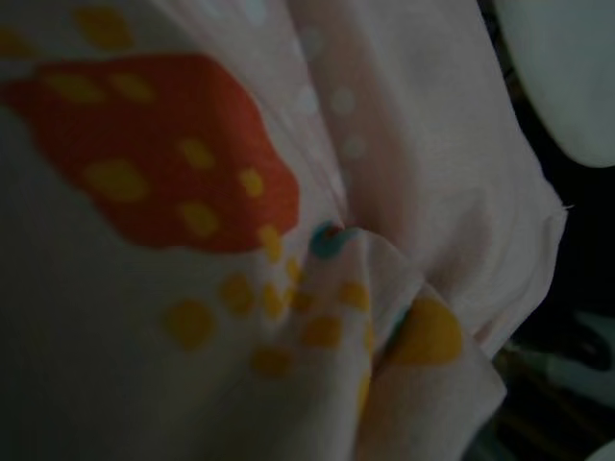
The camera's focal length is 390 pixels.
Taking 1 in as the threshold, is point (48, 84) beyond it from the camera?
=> yes
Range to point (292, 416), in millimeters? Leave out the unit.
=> 61
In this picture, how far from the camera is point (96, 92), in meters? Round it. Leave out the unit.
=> 0.07
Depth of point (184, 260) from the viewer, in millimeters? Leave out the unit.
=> 66
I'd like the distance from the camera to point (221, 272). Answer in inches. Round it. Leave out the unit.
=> 3
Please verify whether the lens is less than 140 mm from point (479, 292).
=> yes
